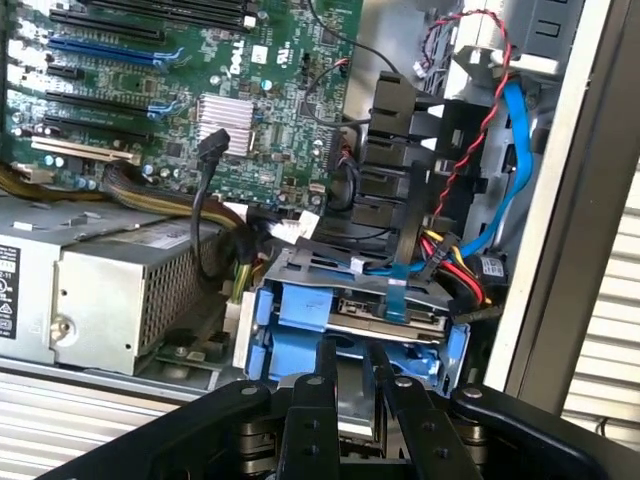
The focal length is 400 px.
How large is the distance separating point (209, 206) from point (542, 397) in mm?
226

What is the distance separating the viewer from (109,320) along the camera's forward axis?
0.206m

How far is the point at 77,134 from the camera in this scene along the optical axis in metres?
0.334

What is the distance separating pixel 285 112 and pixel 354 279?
0.549 ft

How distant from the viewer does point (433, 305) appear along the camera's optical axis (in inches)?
8.37

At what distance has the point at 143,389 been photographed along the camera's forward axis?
208 mm

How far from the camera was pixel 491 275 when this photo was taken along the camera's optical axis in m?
0.220

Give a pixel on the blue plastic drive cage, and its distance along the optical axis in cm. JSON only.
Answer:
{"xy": [301, 311], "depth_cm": 21.2}

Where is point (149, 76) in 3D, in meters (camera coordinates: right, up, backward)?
(-0.143, 0.141, -0.328)

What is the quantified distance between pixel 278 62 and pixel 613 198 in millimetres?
257

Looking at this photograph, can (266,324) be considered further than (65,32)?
No

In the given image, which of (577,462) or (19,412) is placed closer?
(577,462)

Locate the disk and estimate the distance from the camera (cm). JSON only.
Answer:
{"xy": [357, 418], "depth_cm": 21.9}

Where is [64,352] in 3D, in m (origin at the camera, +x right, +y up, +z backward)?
(-0.138, -0.058, -0.210)

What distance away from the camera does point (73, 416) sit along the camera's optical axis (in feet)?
1.331

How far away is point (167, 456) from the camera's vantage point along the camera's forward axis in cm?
7.9

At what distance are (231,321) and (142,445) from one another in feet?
0.633

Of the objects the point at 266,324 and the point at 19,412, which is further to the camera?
the point at 19,412

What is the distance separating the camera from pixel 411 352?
0.249m
